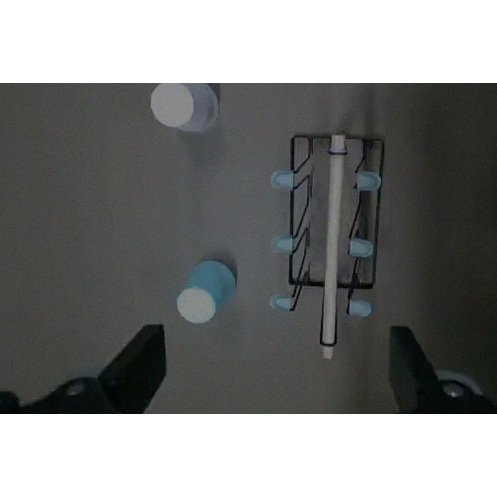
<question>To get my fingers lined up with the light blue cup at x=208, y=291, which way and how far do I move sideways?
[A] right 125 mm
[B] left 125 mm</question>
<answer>B</answer>
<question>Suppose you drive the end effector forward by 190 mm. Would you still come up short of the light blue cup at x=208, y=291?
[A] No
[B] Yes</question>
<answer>B</answer>
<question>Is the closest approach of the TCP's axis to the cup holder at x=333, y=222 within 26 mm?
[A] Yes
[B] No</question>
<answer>B</answer>
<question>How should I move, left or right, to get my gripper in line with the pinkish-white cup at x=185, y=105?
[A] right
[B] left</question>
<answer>B</answer>
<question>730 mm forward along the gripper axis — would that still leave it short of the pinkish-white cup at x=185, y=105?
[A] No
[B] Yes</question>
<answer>A</answer>
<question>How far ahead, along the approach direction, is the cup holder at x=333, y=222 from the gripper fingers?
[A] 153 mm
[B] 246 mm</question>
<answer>B</answer>
